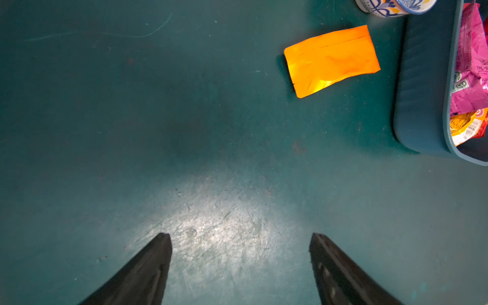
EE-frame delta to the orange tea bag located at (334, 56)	Right by 4.2 in, up by 3.5 in, forward by 6.3 in
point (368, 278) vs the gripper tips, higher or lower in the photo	Lower
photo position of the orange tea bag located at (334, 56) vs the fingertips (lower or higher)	Higher
